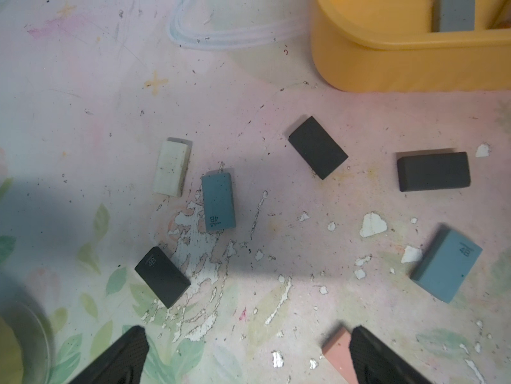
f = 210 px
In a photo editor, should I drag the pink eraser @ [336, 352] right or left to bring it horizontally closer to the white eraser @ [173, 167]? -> left
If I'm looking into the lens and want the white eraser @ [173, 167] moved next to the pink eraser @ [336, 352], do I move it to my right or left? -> left
